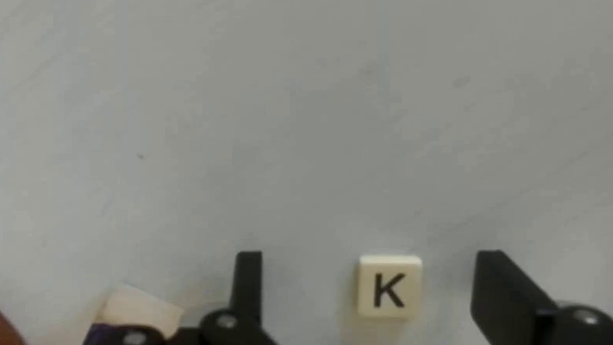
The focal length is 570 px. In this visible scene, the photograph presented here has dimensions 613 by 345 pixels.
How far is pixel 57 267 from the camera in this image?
16.7cm

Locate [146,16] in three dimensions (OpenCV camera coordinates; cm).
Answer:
(-4.2, -4.1, 15.0)

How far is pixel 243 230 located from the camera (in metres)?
0.168

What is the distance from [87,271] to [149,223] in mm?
25

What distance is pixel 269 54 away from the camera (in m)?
0.155

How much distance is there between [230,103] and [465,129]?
6.5 centimetres

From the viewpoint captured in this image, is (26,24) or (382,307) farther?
(382,307)

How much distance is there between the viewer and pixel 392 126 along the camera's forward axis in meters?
0.162

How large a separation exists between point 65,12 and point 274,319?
0.106 meters

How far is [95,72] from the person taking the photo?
15.3 centimetres

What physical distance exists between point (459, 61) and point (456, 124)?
1.7 centimetres

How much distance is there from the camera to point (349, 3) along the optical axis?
15.2 cm

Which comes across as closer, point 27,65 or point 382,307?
point 27,65

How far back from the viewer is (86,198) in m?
0.162

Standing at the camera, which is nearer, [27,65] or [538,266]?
[27,65]

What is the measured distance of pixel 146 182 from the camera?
6.37 inches

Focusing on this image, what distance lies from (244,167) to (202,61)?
0.031 m

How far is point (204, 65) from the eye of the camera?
0.154 meters

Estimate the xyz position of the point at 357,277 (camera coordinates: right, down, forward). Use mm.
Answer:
(15, 32, 175)

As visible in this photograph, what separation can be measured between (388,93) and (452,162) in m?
0.028

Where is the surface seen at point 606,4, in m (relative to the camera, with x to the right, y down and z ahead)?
(0.077, -0.043, 0.157)
